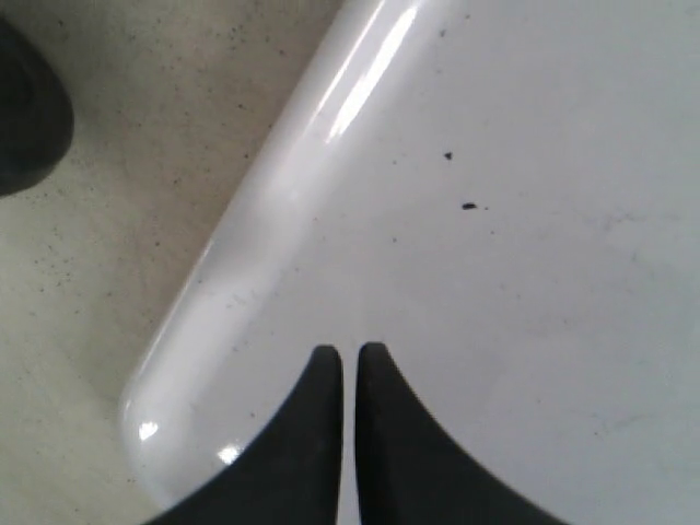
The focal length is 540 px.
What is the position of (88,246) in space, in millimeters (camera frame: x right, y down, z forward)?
(-83, 2, 172)

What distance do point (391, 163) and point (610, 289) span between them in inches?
2.43

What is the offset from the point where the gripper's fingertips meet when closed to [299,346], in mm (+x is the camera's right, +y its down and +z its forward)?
(-14, -1, 39)

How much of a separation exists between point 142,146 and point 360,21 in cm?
7.4

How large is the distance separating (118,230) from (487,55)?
118mm

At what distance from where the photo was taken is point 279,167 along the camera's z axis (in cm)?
14.2

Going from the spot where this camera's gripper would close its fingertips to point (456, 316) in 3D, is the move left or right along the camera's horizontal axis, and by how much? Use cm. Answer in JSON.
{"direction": "right", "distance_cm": 2.9}

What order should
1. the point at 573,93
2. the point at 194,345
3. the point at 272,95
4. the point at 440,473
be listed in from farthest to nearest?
the point at 194,345, the point at 272,95, the point at 573,93, the point at 440,473

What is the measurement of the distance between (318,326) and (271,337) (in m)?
0.016

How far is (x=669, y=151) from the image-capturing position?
12.1cm

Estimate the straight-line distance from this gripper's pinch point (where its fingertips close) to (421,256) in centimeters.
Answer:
4.1

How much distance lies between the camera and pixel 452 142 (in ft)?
0.437

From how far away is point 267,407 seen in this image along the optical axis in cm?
16.8

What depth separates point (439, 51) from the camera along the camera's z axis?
0.128 meters

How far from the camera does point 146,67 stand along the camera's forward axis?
0.498 feet

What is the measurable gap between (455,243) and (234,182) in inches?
2.51

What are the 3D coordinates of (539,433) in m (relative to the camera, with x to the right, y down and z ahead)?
(0.051, 0.052, 0.146)

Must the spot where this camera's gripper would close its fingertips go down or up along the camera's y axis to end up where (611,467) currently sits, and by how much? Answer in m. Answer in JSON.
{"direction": "down", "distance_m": 0.028}

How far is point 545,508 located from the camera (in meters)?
0.151

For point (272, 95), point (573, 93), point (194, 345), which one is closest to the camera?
point (573, 93)

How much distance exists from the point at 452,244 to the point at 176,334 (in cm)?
8.9

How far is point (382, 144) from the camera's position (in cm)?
13.7

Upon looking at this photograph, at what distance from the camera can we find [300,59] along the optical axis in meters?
0.140

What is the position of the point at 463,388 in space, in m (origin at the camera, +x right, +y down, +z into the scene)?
(0.031, 0.041, 0.149)

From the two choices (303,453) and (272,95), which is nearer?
(303,453)

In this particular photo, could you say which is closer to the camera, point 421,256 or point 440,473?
point 440,473
